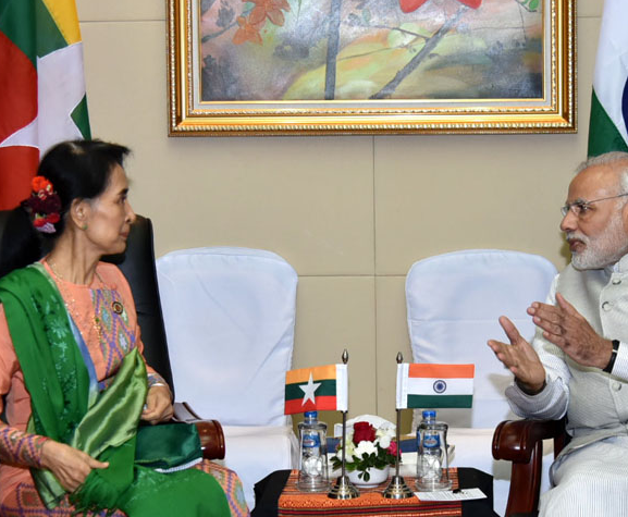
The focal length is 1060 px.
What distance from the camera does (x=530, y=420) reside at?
8.74 ft

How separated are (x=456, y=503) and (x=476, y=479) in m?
0.22

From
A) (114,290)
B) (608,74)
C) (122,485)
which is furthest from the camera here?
(608,74)

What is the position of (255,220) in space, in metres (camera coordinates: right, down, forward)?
(-0.23, -0.15, 4.16)

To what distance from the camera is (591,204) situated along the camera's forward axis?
2.78 metres

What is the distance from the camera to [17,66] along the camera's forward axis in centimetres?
381

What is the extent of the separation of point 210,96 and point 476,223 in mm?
1133

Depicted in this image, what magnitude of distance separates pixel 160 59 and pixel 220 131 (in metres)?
0.38

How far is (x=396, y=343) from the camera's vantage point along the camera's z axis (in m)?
4.18

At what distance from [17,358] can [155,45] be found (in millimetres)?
1983

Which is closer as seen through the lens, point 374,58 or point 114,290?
point 114,290

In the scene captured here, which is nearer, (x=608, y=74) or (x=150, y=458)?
(x=150, y=458)

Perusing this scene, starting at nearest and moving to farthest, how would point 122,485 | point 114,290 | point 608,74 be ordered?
point 122,485 → point 114,290 → point 608,74

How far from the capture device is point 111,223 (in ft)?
8.88

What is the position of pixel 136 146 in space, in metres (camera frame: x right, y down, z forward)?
(-0.69, -0.44, 4.18)

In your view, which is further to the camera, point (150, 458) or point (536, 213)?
point (536, 213)

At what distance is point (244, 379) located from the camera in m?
3.94

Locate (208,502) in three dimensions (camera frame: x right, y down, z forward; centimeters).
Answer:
(-24, 56, 246)

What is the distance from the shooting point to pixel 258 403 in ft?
12.9

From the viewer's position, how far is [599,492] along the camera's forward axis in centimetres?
230

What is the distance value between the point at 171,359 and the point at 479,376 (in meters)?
1.14

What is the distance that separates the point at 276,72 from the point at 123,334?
1.65 m

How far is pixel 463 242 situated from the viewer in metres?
4.12
